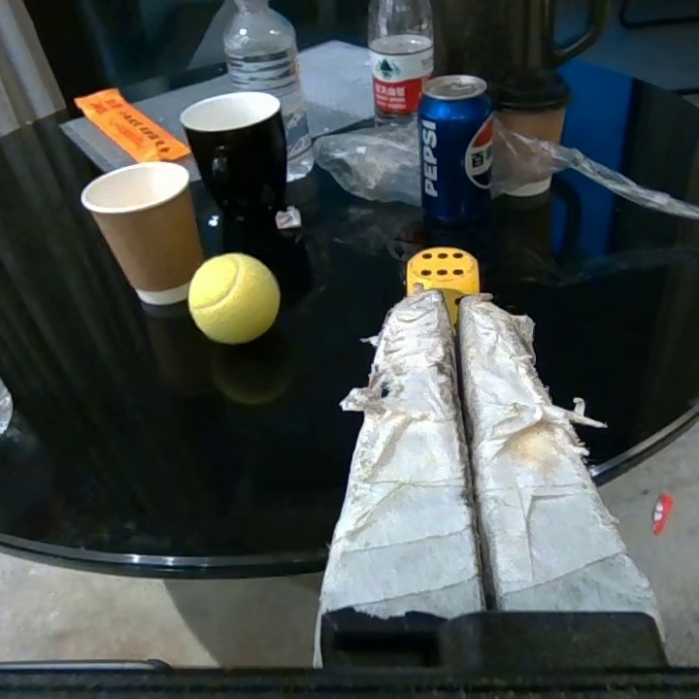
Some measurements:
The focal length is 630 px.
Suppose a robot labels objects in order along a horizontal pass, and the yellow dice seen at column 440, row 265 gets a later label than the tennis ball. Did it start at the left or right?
Left
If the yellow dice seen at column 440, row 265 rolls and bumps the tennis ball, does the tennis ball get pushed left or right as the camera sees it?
Left
